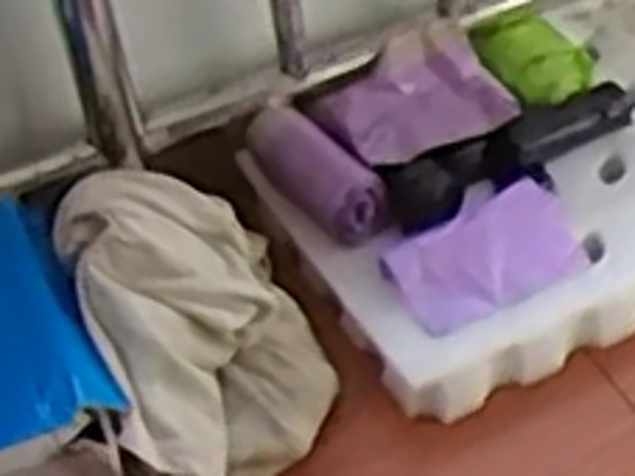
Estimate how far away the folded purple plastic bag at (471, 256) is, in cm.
107.0
